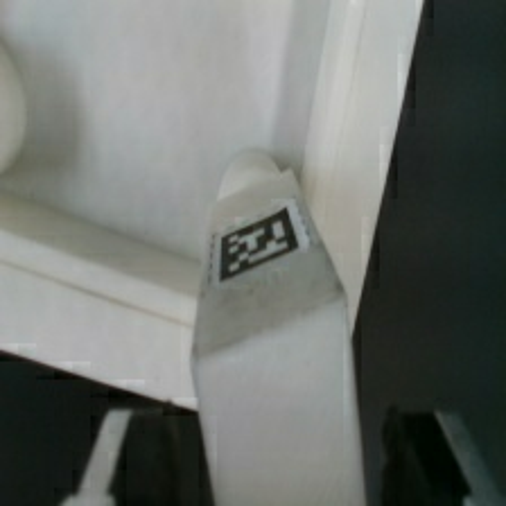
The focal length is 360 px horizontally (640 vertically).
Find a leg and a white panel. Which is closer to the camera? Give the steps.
Leg: at (267, 317), depth ≈ 7.0 cm
White panel: at (136, 136), depth ≈ 15.3 cm
Comparison: 7.0 < 15.3
Closer: leg
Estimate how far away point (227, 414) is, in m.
0.069
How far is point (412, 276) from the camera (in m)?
0.180
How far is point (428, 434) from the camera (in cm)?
7.9
